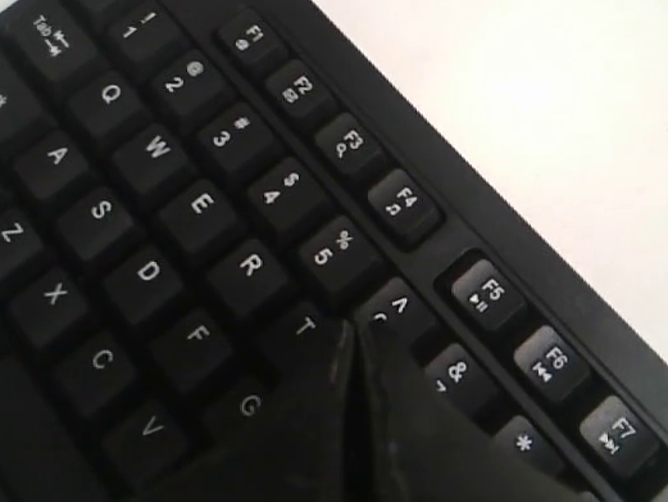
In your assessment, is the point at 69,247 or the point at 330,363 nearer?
the point at 330,363

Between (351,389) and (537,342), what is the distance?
5.5 cm

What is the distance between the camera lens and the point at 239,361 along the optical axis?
5.49 inches

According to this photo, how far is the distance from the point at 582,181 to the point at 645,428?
65mm

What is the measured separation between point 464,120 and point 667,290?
67mm

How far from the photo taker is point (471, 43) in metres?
0.177

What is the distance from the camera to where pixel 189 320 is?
14.2 cm

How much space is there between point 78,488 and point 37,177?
7.0 centimetres

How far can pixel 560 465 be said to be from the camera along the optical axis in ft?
0.430

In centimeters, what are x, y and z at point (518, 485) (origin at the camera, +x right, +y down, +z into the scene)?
(1.8, 2.3, 6.3)

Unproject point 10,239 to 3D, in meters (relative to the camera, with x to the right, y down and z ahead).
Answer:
(-0.074, -0.003, 0.148)

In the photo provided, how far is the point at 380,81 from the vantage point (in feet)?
0.507

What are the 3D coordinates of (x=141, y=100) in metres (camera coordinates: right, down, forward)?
(-0.047, -0.037, 0.155)

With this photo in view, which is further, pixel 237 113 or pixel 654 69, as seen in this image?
pixel 654 69

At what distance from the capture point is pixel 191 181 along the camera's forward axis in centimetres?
14.9

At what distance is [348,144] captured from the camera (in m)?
0.149

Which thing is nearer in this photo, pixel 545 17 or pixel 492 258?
pixel 492 258

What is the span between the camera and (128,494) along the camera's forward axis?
135mm

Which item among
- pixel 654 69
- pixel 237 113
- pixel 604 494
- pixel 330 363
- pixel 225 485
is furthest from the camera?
pixel 654 69

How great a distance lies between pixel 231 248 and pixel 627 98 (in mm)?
115

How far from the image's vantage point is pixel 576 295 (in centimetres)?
14.1

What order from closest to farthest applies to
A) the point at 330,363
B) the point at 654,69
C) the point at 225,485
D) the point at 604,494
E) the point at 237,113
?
the point at 225,485 < the point at 330,363 < the point at 604,494 < the point at 237,113 < the point at 654,69

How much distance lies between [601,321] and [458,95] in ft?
0.236
